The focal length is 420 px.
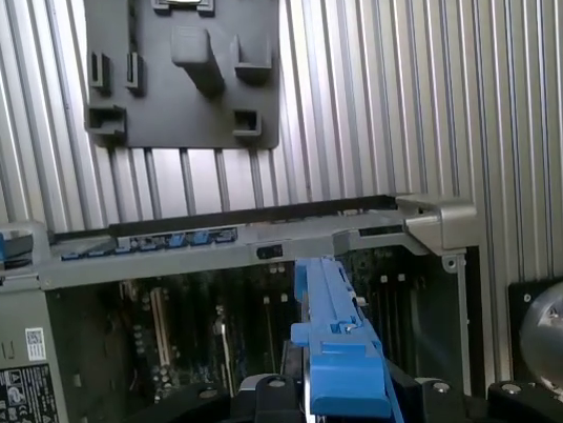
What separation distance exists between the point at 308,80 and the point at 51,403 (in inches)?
15.92

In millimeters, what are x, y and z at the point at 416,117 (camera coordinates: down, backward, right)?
(-113, -498, 162)

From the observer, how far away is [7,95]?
46.6cm

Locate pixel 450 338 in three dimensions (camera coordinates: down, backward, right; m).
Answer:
(0.117, -0.375, 0.156)

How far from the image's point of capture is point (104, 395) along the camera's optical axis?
15.76 inches

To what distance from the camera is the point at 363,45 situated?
49.5 cm

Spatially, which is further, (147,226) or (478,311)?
(147,226)

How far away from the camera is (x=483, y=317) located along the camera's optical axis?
0.521 meters

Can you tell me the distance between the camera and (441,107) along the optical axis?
49.9 cm

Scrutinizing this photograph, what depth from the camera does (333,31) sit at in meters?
0.493

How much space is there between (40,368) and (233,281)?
0.205 m

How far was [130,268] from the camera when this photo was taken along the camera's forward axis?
31.5 centimetres

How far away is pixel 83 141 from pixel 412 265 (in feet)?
1.300

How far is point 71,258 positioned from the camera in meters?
0.332

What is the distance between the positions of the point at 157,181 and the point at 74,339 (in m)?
0.192

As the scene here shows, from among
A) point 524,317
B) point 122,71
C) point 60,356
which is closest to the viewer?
point 60,356

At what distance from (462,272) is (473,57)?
0.296m

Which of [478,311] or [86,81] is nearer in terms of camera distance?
[478,311]

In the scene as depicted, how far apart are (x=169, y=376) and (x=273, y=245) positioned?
256mm

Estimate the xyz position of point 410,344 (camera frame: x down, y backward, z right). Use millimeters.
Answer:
(159, -486, 154)

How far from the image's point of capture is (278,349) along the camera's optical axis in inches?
18.83

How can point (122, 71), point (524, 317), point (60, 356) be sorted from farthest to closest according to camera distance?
point (524, 317) > point (122, 71) > point (60, 356)

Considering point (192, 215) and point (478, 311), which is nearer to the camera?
point (478, 311)
